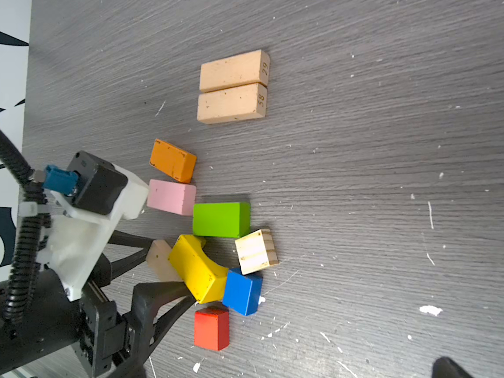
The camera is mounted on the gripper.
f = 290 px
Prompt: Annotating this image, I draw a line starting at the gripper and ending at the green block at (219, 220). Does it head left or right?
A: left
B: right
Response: A

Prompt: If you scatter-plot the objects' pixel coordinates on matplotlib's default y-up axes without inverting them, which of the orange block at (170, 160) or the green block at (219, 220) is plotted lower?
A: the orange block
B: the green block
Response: A

